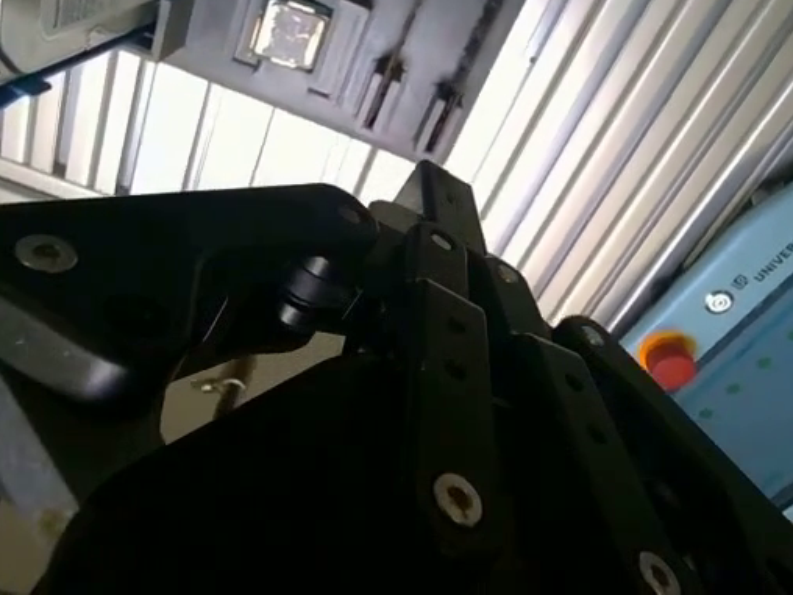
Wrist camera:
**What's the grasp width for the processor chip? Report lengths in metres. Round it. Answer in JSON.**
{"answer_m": 0.03}

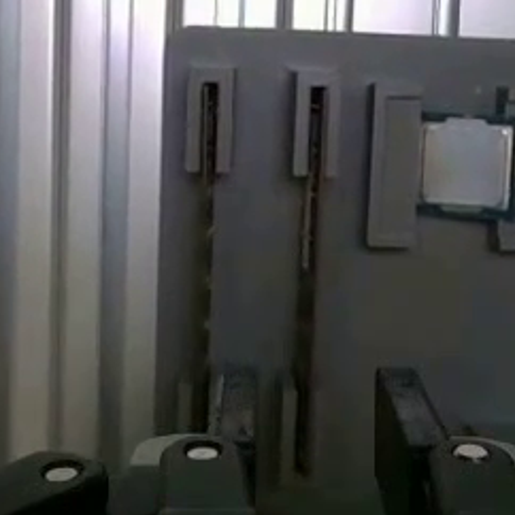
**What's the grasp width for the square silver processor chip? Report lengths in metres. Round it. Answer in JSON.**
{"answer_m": 0.03}

